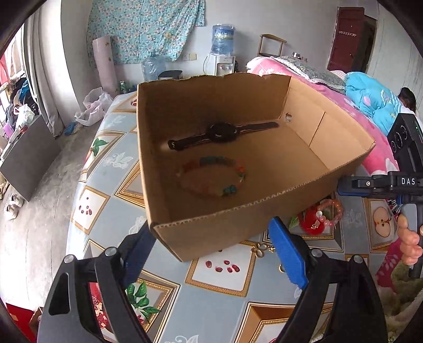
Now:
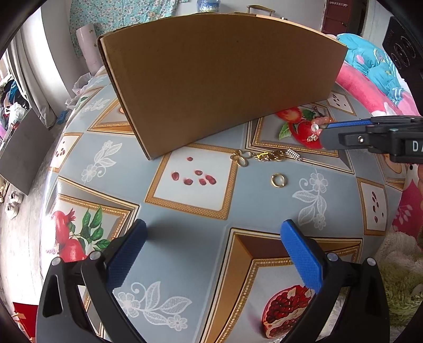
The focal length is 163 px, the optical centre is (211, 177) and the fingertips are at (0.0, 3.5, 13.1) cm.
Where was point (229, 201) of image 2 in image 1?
[248, 284]
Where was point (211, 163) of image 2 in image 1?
[236, 254]
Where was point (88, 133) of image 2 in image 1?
[116, 198]
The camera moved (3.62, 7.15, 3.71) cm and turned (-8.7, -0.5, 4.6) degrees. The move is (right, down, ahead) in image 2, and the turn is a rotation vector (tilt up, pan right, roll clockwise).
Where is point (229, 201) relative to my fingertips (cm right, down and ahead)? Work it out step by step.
In image 1: (248, 284)
Lens distortion: too large to triangulate
Depth by eye ≈ 12.6 cm
Right of the camera = (x − centre x) × depth ÷ focal length = (229 − 211) × 12.6 ÷ 163 = 1.4 cm
Down from the camera = (y − centre y) × depth ÷ focal length = (201 − 177) × 12.6 ÷ 163 = 1.9 cm
From the fingertips = (right, down, depth) − fingertips = (1.4, 1.9, 12.6) − (0.0, 3.5, 13.1) = (1.4, -1.6, -0.5) cm
Would the fingertips close on that exact spot? maybe
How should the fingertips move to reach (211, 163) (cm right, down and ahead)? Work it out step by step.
In image 1: (236, 254)
Lens distortion: too large to triangulate
Depth by eye ≈ 14.5 cm
Right of the camera = (x − centre x) × depth ÷ focal length = (211 − 211) × 14.5 ÷ 163 = 0.0 cm
Down from the camera = (y − centre y) × depth ÷ focal length = (163 − 177) × 14.5 ÷ 163 = -1.2 cm
From the fingertips = (right, down, depth) − fingertips = (0.0, -1.2, 14.5) − (0.0, 3.5, 13.1) = (0.0, -4.7, 1.4) cm
Would the fingertips close on that exact spot? no
